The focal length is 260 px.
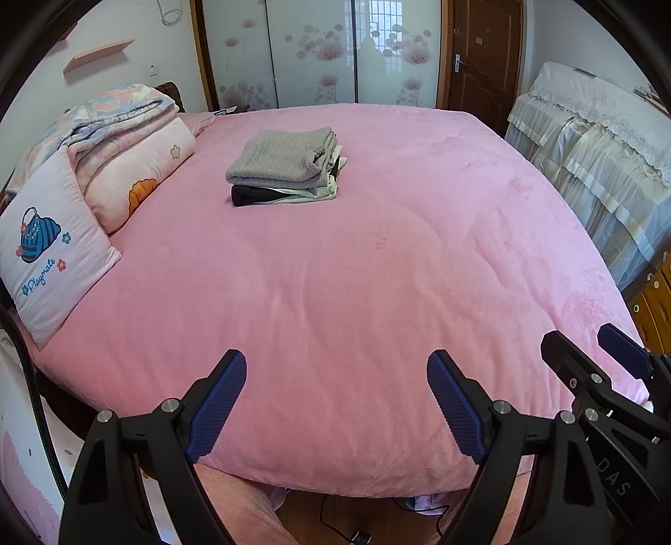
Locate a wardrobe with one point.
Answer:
(319, 50)

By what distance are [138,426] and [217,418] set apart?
0.03 m

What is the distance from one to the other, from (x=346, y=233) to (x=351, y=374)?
28.0cm

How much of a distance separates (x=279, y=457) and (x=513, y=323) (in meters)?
0.40

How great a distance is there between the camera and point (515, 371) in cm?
29.8

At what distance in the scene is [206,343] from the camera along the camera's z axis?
359 millimetres

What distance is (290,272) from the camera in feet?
1.46

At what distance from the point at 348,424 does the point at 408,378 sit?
0.10 m

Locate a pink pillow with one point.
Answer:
(46,252)

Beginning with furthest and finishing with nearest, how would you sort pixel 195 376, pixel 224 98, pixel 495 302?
pixel 224 98
pixel 495 302
pixel 195 376

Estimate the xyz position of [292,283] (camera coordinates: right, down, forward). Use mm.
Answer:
(-71, -2, 429)

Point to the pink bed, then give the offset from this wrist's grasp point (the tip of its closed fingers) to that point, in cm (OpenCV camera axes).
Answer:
[378,294], offset (6.9, -2.0, 27.6)

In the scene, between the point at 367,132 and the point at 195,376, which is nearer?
the point at 195,376

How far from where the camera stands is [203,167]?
0.81 meters

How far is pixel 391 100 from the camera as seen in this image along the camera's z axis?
1748 mm

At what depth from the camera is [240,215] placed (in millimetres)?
569

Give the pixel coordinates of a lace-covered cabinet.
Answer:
(596, 138)

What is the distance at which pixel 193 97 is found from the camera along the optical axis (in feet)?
5.13

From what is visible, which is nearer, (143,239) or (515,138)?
(143,239)

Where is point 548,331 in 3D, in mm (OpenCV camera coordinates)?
(372, 82, 329)

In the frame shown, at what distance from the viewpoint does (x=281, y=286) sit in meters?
0.43
